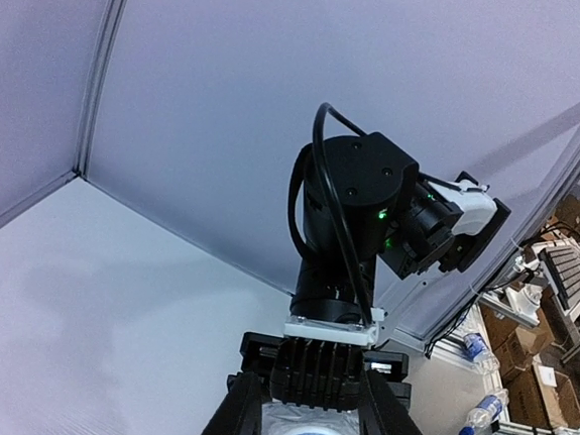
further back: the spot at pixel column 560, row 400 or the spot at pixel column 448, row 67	the spot at pixel column 560, row 400
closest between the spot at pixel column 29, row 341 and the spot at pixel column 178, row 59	the spot at pixel column 29, row 341
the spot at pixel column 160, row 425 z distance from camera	18.0 in
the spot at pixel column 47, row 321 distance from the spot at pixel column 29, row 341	2.0 in
